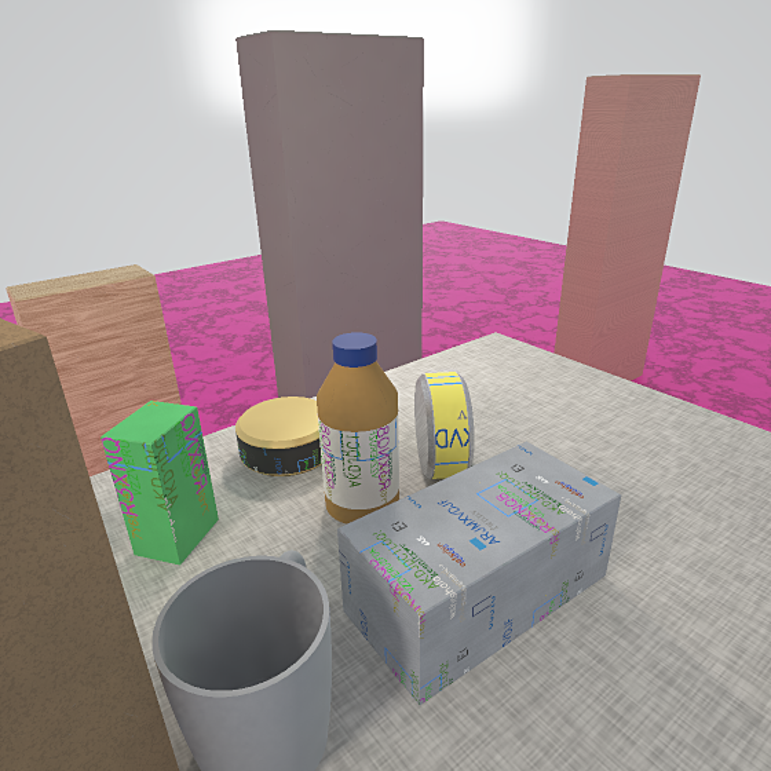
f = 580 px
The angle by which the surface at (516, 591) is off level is 90 degrees.
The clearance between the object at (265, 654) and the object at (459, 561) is 2 centimeters.
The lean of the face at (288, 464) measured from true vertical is 0 degrees.
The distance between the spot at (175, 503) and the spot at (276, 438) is 11 centimeters.
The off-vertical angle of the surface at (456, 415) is 40 degrees.
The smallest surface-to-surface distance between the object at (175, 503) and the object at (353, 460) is 8 centimeters.
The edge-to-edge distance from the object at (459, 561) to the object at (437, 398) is 4 centimeters.
